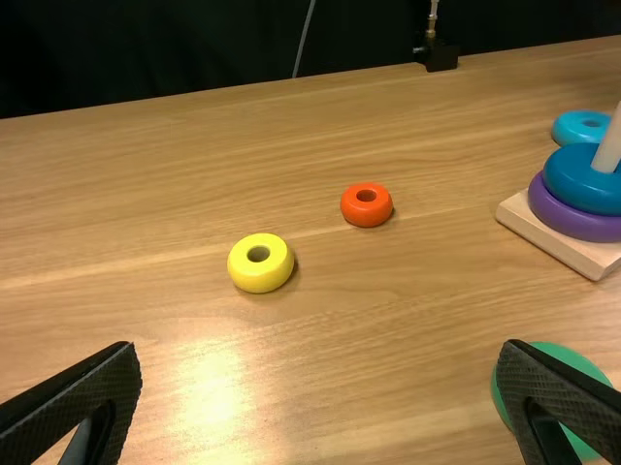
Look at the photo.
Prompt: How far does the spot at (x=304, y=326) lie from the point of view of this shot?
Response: 9.8 in.

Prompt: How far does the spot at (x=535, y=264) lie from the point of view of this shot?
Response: 10.8 in.

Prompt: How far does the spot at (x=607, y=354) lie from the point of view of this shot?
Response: 8.6 in.

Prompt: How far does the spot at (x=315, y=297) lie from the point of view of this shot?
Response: 10.5 in.

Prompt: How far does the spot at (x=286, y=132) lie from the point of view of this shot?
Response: 17.8 in.

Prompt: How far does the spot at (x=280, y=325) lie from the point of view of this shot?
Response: 9.9 in.

